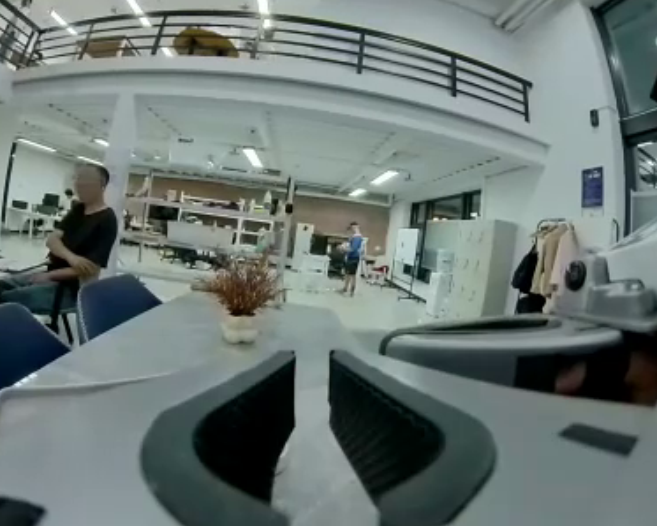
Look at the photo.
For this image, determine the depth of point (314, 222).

About 17.9 feet.

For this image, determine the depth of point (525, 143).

About 9.6 feet.

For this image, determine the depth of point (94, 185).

About 4.0 feet.

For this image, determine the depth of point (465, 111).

About 8.9 feet.

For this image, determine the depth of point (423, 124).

About 8.8 feet.

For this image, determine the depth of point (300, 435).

About 1.4 feet.

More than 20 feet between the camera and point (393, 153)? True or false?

false

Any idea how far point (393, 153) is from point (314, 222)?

About 7.0 feet, straight-line.

